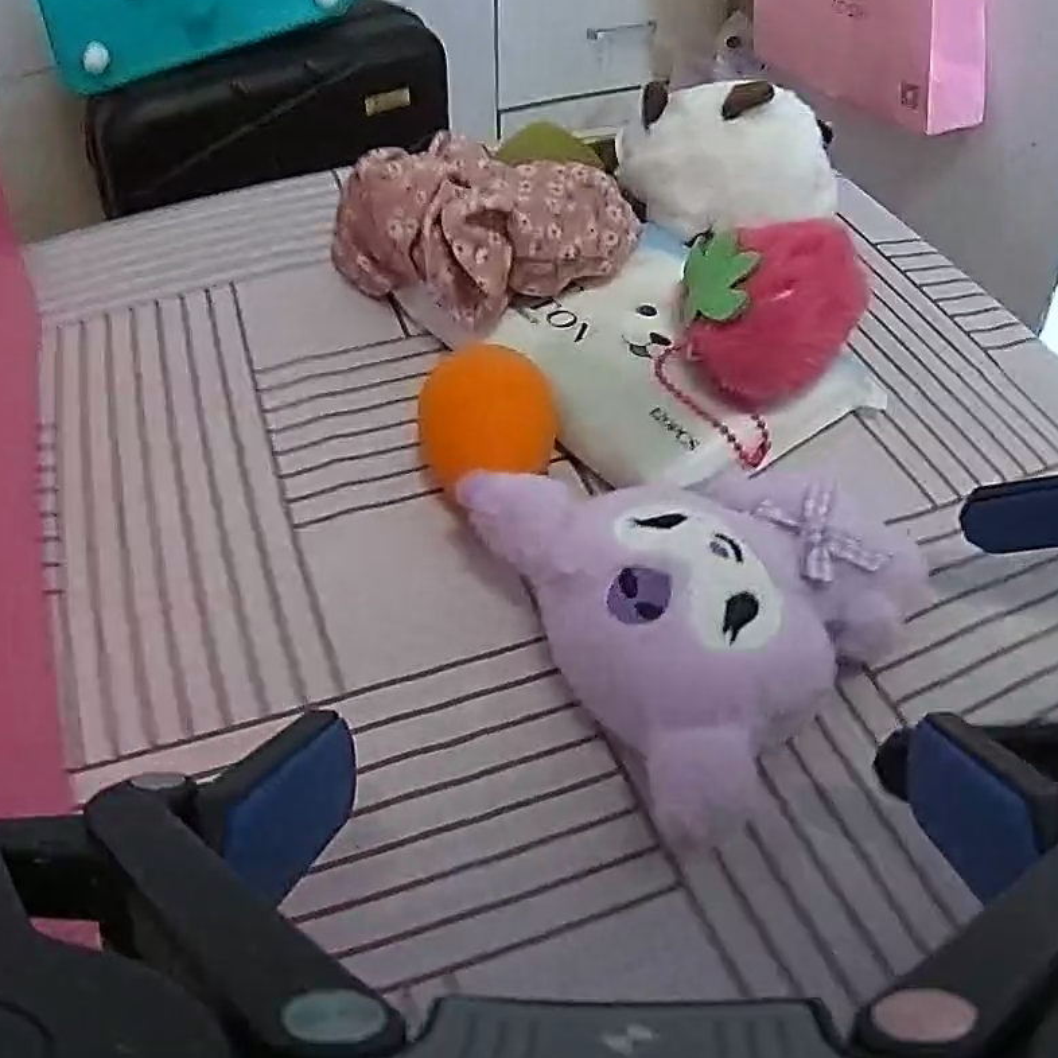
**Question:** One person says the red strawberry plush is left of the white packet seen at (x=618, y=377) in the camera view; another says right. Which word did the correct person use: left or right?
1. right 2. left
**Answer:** 1

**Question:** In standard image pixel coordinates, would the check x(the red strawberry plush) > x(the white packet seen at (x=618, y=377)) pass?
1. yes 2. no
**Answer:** 1

